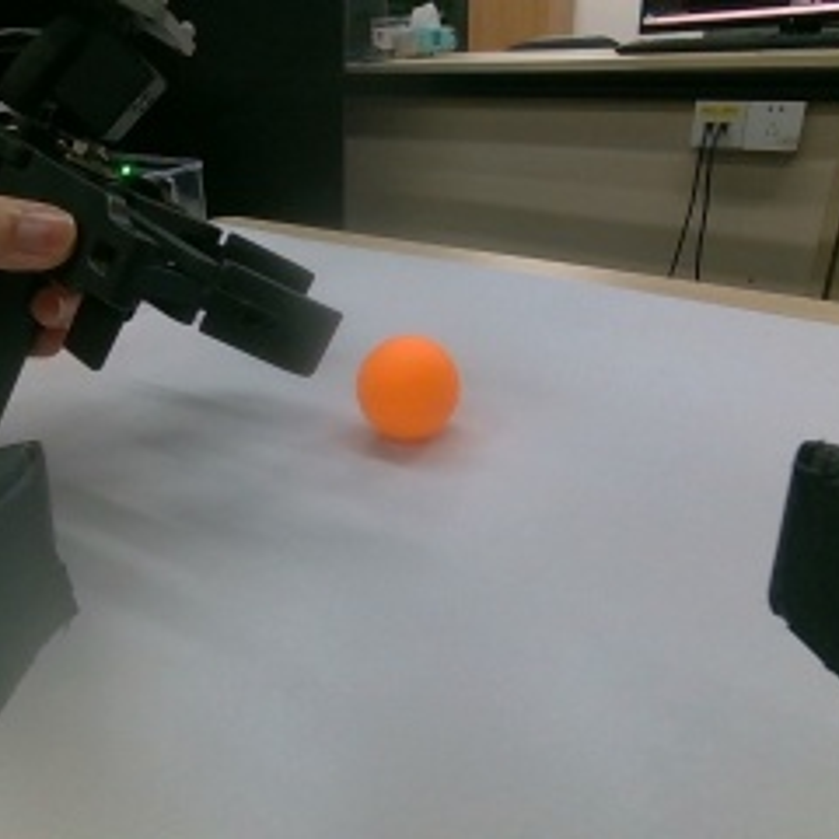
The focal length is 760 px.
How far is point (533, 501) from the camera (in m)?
0.257
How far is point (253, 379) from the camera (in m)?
0.359
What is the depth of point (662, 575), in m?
0.221
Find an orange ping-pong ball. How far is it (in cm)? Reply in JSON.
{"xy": [407, 372], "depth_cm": 27.9}
